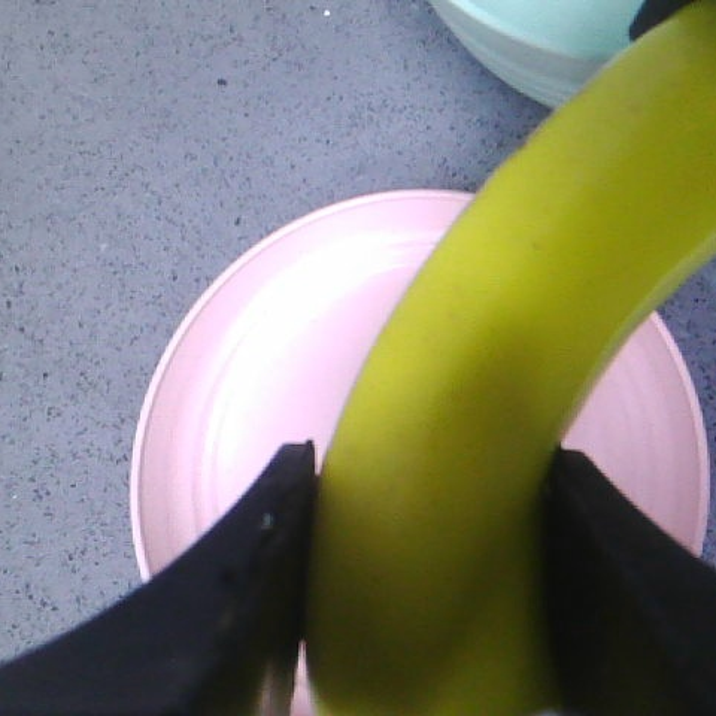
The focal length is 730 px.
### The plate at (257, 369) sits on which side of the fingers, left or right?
Confirmed: left.

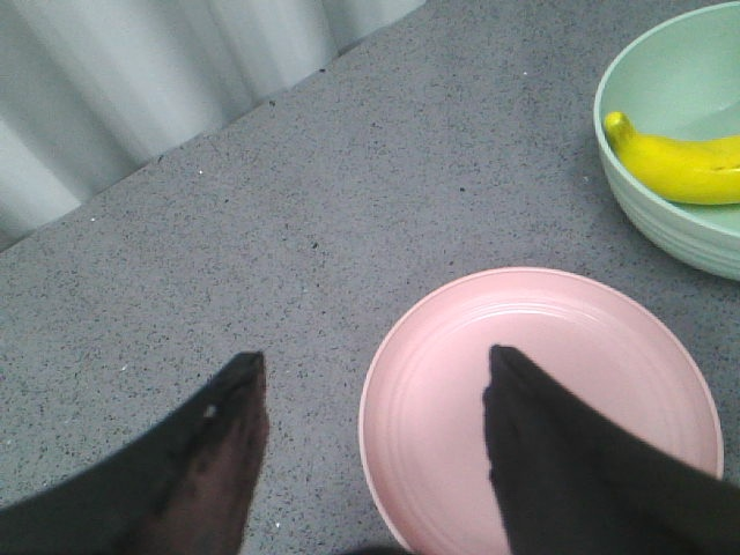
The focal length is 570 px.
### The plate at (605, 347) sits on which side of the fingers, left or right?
Confirmed: right.

